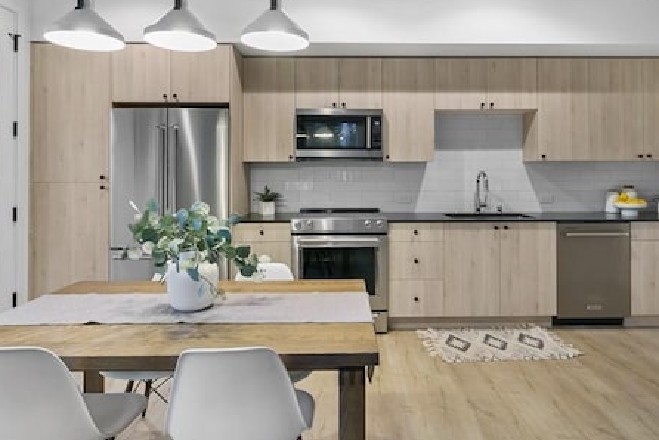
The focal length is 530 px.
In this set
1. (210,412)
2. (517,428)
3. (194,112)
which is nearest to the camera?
(210,412)

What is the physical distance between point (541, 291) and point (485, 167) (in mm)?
1303

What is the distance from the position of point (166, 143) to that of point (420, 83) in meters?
2.21

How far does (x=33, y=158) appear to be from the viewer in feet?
14.0

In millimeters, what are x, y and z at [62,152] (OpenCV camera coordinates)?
(-2103, -533, 4260)

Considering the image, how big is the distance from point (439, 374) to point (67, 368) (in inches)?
97.7

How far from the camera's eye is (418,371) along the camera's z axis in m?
3.54

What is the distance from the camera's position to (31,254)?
14.1 feet

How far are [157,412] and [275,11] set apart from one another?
221cm

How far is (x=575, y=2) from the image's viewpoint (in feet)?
13.7

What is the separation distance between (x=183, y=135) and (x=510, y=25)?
2.75 m

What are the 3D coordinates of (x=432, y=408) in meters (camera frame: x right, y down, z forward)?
(0.58, 1.05, 2.97)

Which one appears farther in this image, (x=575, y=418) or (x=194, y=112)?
(x=194, y=112)

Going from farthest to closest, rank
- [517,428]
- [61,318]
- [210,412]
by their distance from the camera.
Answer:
[517,428] → [61,318] → [210,412]

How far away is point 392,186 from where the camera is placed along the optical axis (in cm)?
509

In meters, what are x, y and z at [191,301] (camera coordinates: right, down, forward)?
(-0.53, 0.32, 2.09)

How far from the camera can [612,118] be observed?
15.2 ft

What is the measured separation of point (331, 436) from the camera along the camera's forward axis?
2684 millimetres

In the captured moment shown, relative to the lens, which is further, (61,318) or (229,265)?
(229,265)

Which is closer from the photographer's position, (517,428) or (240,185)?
(517,428)

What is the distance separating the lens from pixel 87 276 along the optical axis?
14.2 feet

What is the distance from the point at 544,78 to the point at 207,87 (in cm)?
290

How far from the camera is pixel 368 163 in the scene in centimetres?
497
